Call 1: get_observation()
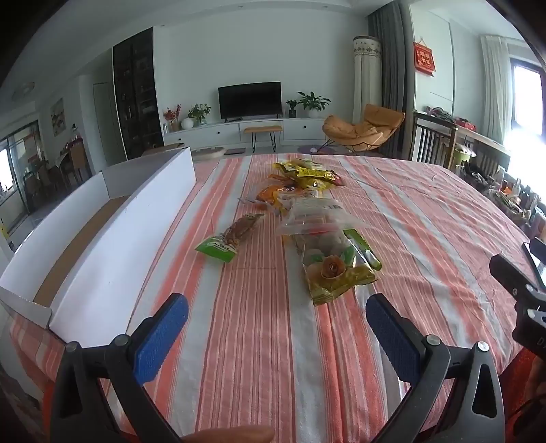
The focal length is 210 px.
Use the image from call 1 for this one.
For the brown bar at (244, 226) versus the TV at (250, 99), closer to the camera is the brown bar.
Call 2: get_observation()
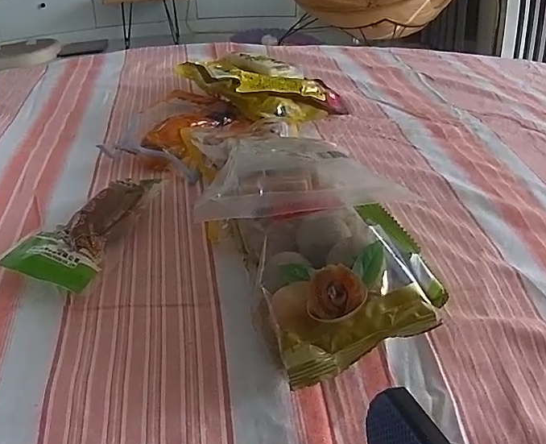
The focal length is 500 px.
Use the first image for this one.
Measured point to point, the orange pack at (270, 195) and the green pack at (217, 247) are 0.162m apart.
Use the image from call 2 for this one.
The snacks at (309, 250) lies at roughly 0.236m from the camera.
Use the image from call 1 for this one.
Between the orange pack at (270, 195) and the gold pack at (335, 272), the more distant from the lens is the orange pack.
